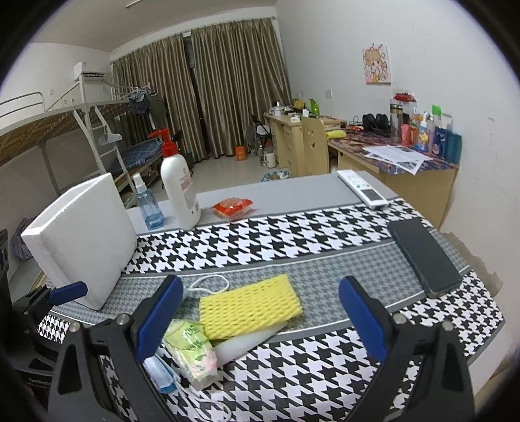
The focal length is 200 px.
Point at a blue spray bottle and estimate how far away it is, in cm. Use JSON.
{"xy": [148, 208], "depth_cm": 37.7}
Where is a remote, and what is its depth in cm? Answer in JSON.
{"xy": [362, 192], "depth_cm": 38.1}
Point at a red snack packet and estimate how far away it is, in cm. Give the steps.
Location: (232, 208)
Edge pixels: (217, 214), (251, 200)
Size in pixels = sqrt((251 - 217)^2 + (214 - 200)^2) = 37 px
True size: about 7.4 cm
Distance from the camera = focal length * true size / size in pixels = 200 * 7.4 / 37 = 40.0 cm
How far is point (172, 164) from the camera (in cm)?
31.1
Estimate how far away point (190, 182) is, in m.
0.368
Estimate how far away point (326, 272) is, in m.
0.250
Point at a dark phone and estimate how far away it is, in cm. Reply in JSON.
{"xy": [424, 256], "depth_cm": 21.5}
